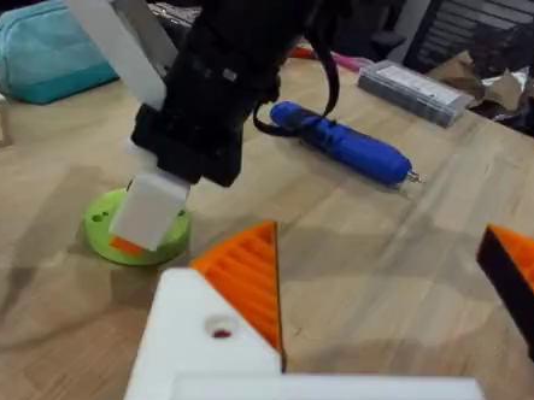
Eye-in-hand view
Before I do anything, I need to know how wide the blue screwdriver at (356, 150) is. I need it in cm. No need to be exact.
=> 4 centimeters
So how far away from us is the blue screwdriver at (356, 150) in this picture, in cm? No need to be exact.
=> 56 centimeters
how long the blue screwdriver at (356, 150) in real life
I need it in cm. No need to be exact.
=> 22 centimeters
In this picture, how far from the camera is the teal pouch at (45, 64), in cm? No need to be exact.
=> 52 centimeters
